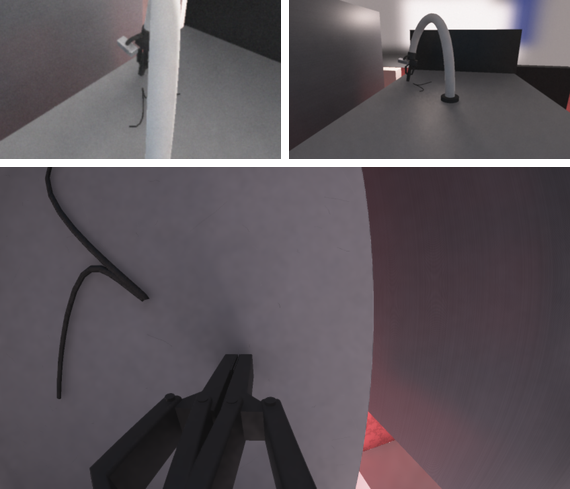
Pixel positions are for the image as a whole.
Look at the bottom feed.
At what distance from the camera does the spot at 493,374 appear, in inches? About 10.5 inches.
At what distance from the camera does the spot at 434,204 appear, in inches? About 13.6 inches.
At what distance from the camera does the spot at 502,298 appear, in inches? About 9.6 inches.
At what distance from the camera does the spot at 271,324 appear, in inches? About 5.5 inches.
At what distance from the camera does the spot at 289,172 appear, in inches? About 4.7 inches.
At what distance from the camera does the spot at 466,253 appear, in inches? About 11.9 inches.
